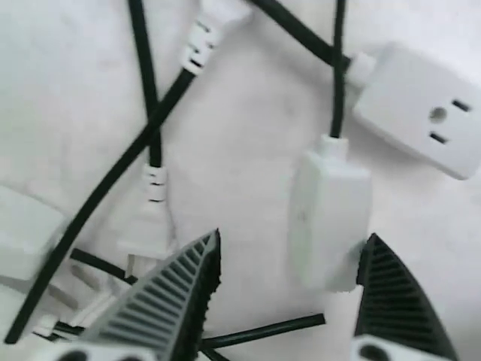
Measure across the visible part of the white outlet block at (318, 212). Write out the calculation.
True span ≈ 3.1 cm
Endpoints: (289, 208), (369, 219)
Span in pixels = √((369 - 289)² + (219 - 208)²) = 81 px
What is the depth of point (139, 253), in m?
0.142
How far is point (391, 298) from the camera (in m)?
0.093
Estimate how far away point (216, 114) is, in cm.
11.8
